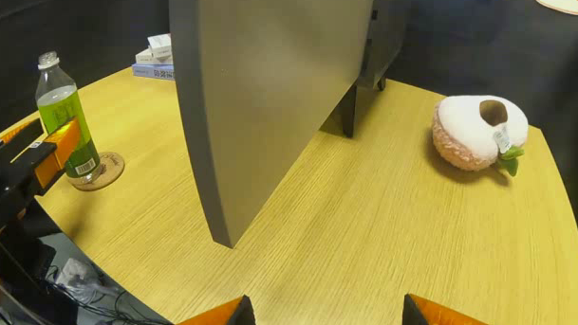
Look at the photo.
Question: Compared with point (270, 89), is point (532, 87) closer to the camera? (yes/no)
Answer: no

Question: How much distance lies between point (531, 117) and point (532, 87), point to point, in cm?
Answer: That's roughly 9.6 centimetres.

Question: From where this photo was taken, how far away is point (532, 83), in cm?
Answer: Approximately 58.8 centimetres.

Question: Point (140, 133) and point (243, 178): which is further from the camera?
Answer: point (140, 133)

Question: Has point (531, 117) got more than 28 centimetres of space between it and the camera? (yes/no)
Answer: yes

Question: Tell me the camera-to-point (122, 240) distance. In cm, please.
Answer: I'd say 30.4 centimetres.

